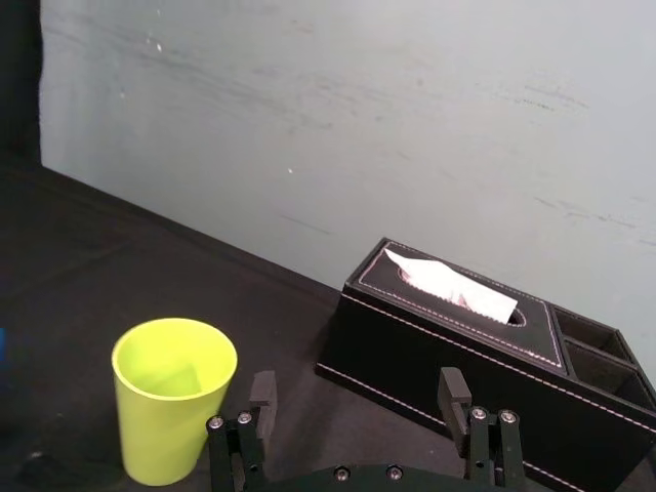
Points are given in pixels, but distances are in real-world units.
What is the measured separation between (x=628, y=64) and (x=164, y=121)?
0.783 m

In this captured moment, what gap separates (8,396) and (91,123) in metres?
0.785

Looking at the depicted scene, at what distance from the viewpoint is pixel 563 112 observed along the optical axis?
571mm

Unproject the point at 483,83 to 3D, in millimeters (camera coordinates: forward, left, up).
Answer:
(595, -224, 251)

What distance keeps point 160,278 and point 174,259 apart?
42 millimetres

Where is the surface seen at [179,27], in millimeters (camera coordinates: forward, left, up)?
(738, 281, 416)

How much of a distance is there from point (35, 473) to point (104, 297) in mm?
171

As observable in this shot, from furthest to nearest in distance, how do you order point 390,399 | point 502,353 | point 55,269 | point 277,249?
1. point 277,249
2. point 55,269
3. point 390,399
4. point 502,353

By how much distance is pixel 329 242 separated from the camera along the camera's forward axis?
0.768 m

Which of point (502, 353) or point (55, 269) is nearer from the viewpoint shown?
point (502, 353)

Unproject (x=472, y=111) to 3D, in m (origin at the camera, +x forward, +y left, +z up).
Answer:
(0.612, -0.213, 0.215)

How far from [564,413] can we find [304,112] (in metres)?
0.593

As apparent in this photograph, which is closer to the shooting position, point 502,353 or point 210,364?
point 210,364

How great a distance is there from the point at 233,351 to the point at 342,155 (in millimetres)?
527

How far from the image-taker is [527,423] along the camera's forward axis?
0.297 meters

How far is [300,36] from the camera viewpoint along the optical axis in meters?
0.668

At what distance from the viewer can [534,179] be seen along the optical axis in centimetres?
61.0

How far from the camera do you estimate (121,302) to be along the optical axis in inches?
14.54

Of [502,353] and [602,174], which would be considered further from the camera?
[602,174]

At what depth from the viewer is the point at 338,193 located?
72.9 cm

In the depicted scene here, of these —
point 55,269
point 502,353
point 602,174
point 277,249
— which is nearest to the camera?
point 502,353

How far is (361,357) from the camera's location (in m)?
0.332

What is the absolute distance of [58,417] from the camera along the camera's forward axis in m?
0.257
